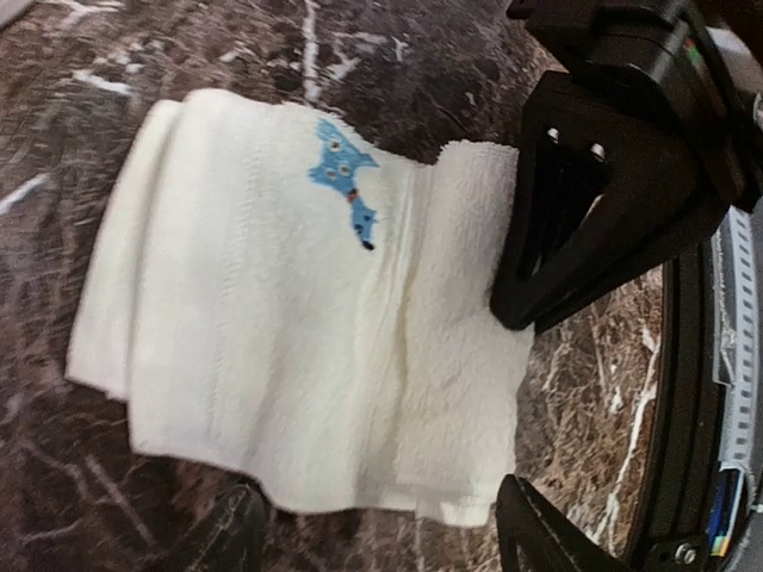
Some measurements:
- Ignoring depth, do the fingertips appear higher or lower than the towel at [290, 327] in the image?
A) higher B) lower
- B
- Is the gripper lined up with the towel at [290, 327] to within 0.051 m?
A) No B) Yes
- B
